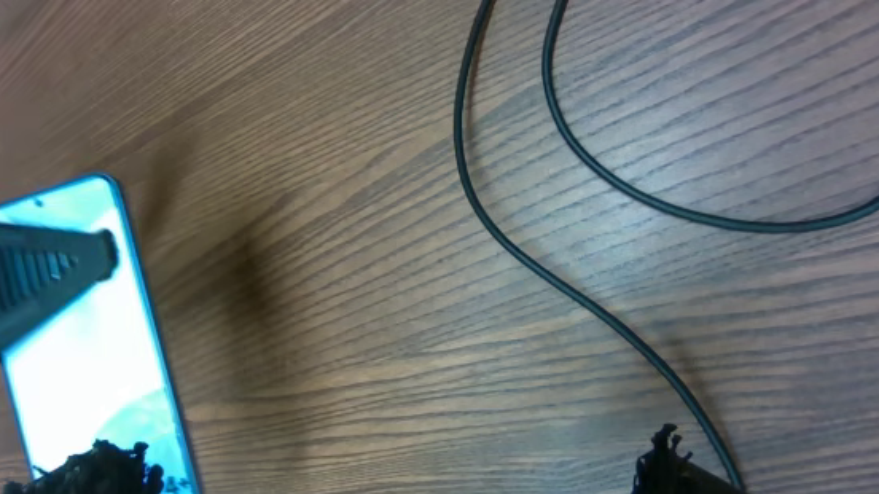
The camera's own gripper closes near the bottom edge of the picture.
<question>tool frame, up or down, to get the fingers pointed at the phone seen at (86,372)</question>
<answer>down</answer>
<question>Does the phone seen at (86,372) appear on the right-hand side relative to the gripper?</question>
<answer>nope</answer>
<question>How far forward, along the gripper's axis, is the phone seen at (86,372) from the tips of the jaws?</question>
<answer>~122 millimeters</answer>
